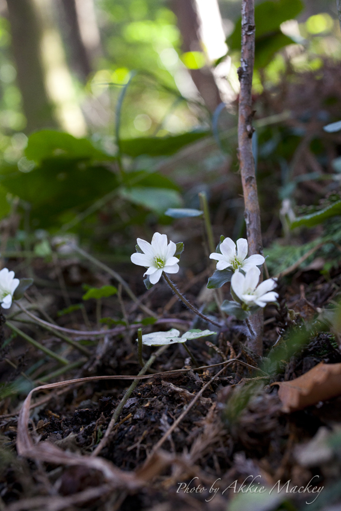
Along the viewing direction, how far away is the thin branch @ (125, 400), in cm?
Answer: 11.8cm
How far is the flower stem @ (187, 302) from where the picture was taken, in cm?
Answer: 12.3cm
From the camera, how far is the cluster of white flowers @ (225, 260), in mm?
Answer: 116mm
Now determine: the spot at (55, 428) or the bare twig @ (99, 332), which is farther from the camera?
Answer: the bare twig @ (99, 332)
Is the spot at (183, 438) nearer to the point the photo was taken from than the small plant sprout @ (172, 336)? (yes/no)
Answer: yes
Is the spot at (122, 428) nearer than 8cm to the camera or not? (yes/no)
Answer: no
